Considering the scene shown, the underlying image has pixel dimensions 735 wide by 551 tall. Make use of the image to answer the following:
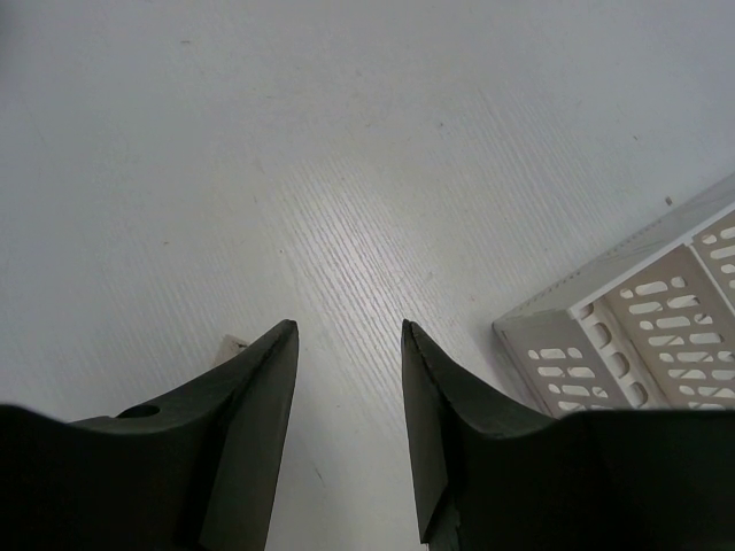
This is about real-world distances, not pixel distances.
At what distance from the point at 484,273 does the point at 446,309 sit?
38 millimetres

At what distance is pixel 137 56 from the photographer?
0.302m

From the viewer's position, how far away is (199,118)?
30.1 centimetres

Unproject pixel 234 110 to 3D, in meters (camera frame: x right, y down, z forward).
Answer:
(-0.091, -0.117, 0.306)

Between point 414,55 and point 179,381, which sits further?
point 414,55

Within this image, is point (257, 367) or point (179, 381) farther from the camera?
point (179, 381)

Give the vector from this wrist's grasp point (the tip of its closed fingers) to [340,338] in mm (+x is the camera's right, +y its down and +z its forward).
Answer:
(-11, 19, 139)

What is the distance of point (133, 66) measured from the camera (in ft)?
0.987

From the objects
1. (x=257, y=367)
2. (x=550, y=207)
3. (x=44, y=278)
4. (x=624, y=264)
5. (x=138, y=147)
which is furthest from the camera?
(x=550, y=207)

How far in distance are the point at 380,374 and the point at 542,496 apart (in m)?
0.247

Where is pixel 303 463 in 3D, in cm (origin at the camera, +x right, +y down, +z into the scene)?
(-3.9, 10.9, 27.1)

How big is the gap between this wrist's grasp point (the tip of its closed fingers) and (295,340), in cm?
1.9

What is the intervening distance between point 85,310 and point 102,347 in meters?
0.025

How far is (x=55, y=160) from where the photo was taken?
0.926ft

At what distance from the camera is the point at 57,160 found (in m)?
0.282

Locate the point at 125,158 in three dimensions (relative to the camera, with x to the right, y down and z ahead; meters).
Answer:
(-0.157, -0.080, 0.289)

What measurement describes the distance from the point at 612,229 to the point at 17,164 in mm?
407

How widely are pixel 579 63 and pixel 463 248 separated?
7.39 inches

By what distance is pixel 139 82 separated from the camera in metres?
0.300

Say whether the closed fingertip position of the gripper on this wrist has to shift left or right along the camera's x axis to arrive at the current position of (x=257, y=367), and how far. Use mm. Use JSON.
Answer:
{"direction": "left", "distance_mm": 19}

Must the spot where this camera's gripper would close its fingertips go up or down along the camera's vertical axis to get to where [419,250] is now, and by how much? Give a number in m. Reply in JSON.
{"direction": "up", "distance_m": 0.038}

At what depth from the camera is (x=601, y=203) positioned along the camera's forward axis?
335mm

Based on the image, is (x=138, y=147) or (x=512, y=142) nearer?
(x=138, y=147)

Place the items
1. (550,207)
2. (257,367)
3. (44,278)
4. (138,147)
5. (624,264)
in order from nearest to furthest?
1. (257,367)
2. (624,264)
3. (44,278)
4. (138,147)
5. (550,207)

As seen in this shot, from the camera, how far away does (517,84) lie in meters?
0.343

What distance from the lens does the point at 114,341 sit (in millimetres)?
268

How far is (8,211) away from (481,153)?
0.313 meters
